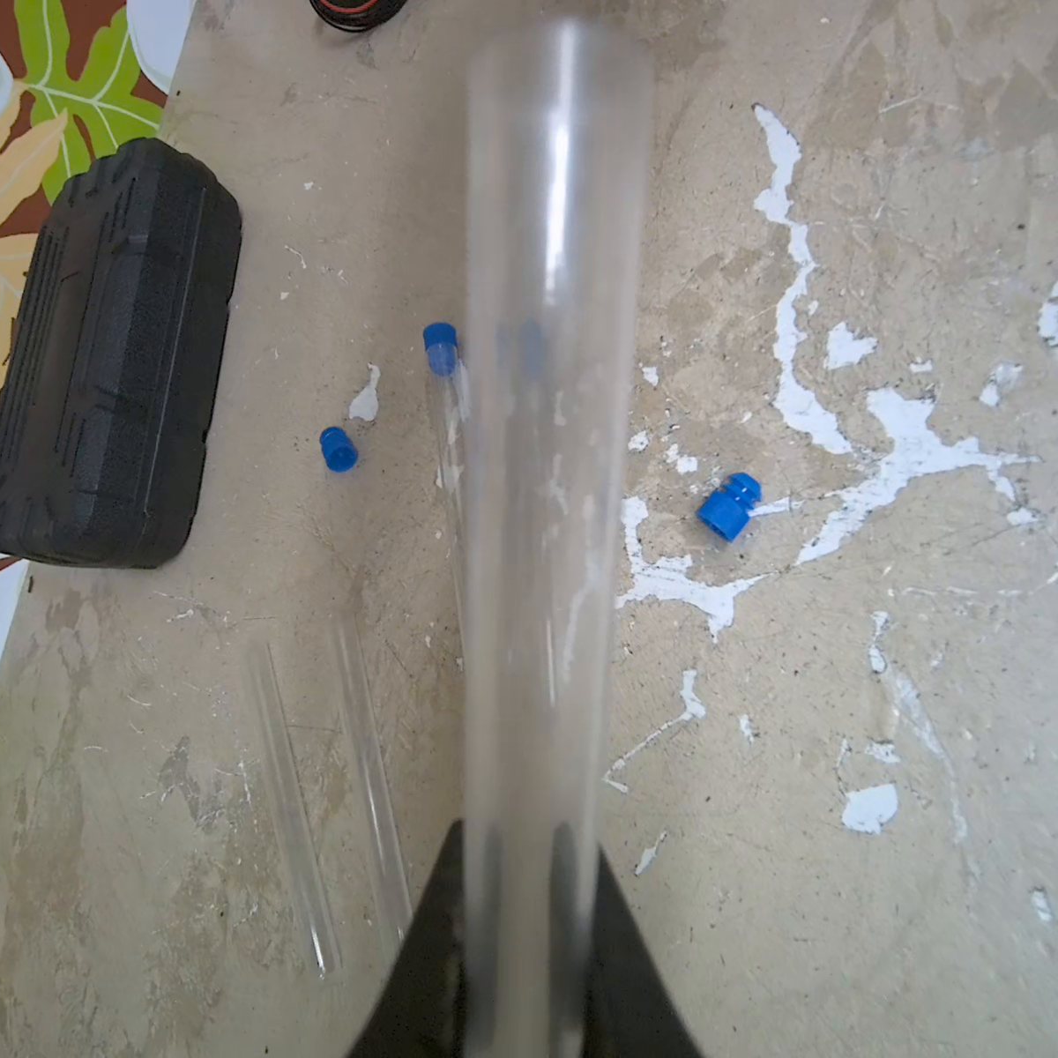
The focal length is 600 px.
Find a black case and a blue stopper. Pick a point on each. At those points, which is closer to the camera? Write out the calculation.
Black case: at (107, 398), depth ≈ 32.8 cm
Blue stopper: at (725, 512), depth ≈ 20.5 cm
Compare the depths: 20.5 < 32.8
Closer to the camera: blue stopper
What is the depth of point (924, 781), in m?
0.176
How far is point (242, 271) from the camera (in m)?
0.401
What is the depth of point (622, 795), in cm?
21.6
